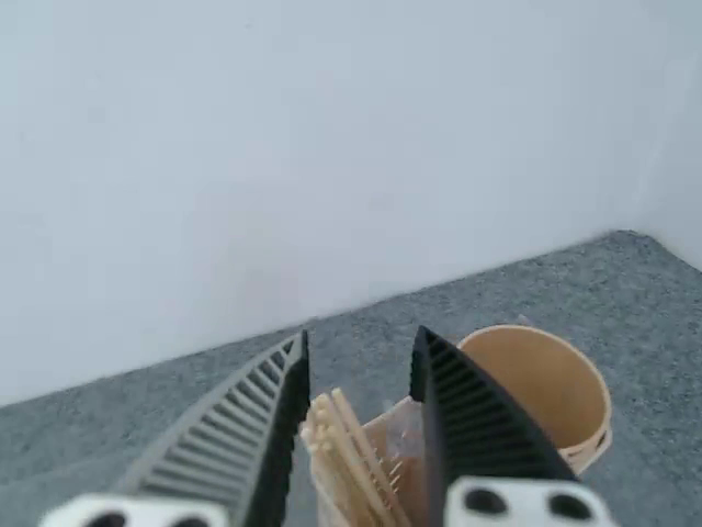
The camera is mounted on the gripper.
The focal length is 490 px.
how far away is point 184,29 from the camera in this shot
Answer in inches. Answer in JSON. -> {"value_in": 13.5}
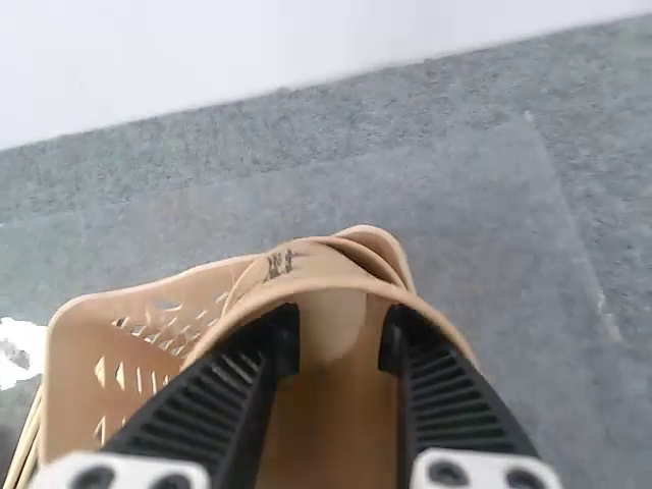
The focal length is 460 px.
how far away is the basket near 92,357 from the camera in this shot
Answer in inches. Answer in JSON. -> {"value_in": 8.1}
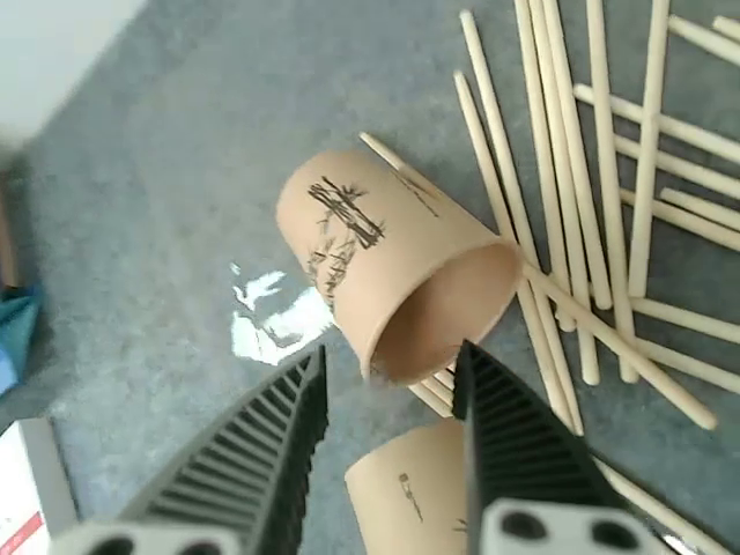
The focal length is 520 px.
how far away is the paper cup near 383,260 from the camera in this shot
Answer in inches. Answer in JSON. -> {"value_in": 6.9}
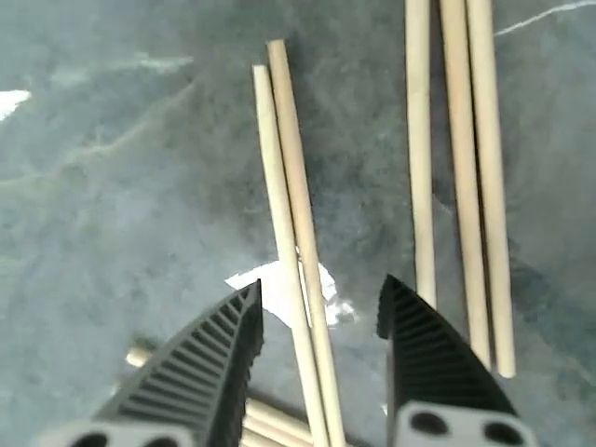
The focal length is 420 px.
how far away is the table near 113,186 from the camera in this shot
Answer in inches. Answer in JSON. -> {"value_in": 5.2}
